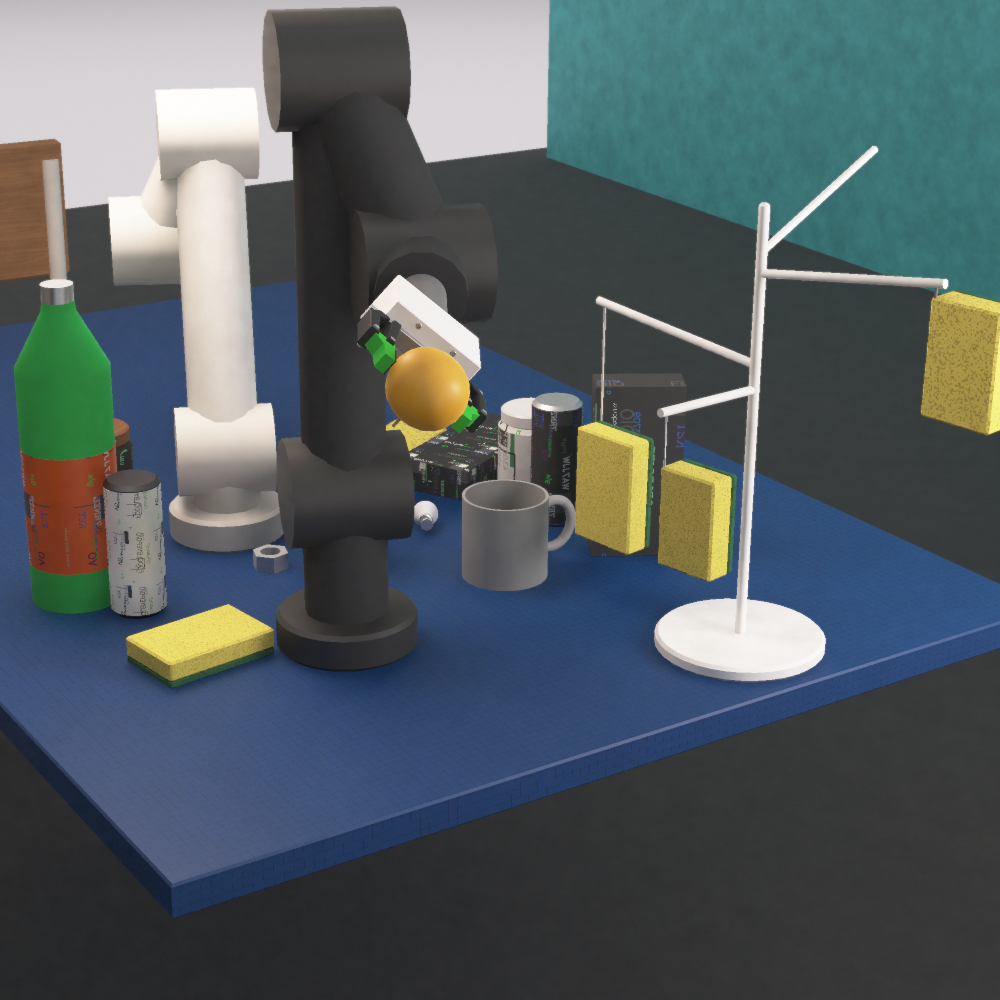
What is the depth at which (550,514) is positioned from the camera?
2.15 m

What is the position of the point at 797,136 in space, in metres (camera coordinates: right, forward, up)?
(0.885, 6.099, 1.081)

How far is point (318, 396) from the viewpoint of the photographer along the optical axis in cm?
177.4

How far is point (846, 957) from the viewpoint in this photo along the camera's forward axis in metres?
2.68

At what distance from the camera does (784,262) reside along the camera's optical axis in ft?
19.66

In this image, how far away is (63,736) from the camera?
5.638ft

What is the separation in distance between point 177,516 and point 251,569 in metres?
0.11

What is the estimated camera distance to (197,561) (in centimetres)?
206.8

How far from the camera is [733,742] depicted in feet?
10.61

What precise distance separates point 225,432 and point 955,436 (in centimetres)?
283.8

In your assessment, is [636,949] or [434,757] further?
[636,949]

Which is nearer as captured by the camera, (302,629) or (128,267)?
(302,629)

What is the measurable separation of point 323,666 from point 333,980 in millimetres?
920

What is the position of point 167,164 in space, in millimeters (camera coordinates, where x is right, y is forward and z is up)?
(-332, 2046, 335)

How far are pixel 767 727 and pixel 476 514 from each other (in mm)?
1414

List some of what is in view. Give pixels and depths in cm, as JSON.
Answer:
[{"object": "can", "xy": [135, 543], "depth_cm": 190.6}, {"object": "sponge", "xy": [614, 486], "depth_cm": 191.5}]

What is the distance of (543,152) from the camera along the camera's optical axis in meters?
7.40

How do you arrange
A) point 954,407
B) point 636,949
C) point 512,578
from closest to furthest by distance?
point 954,407
point 512,578
point 636,949
